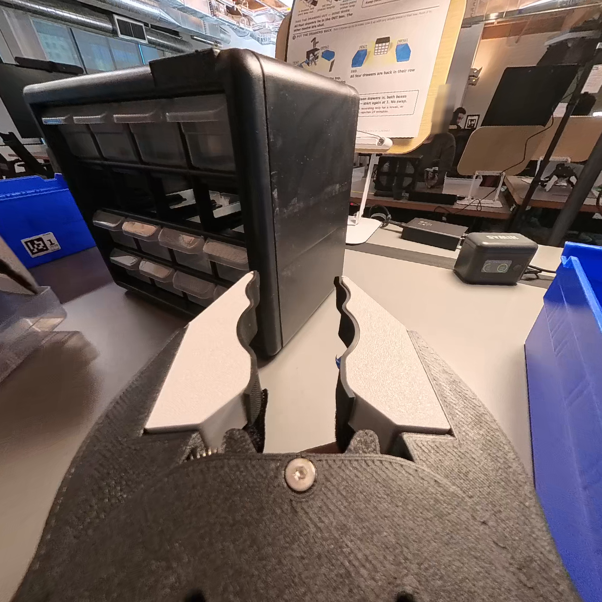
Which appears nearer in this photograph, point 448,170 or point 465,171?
point 465,171

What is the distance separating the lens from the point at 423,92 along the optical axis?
16.39 inches

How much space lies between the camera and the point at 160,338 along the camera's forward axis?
0.881ft

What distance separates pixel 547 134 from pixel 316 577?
6.183 ft

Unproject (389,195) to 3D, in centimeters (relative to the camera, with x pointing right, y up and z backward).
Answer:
(57.6, 68.4, -164.3)

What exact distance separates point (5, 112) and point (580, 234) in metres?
8.617

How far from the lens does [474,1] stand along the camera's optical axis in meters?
4.356

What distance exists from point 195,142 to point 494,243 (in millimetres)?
358

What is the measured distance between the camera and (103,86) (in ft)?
0.562

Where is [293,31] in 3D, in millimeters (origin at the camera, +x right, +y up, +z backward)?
(-15, 521, -489)

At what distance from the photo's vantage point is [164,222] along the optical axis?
234mm

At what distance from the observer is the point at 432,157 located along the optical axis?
1710 millimetres

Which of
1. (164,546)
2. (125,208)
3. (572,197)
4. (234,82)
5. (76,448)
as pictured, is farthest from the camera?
(572,197)

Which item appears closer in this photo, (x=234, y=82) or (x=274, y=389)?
(x=234, y=82)

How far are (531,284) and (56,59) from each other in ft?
26.712

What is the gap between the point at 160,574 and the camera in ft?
0.127

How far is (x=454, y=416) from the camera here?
0.066 m

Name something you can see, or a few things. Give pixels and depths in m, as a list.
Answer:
- dark power box [495,257]: 0.332 m
- cabinet [306,195]: 0.199 m
- blue bin [32,211]: 0.379 m
- held drawer [29,312]: 0.252 m
- instruction board [368,65]: 0.442 m
